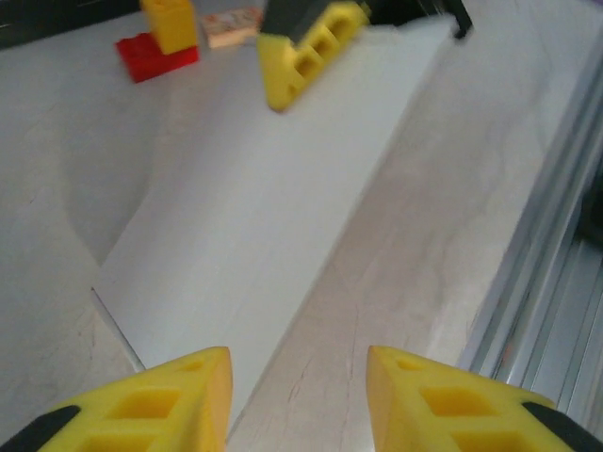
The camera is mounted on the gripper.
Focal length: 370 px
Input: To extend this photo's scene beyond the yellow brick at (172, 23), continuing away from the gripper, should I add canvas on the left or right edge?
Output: left
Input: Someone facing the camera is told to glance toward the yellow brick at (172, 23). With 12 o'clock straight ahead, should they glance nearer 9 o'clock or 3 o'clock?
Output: 3 o'clock
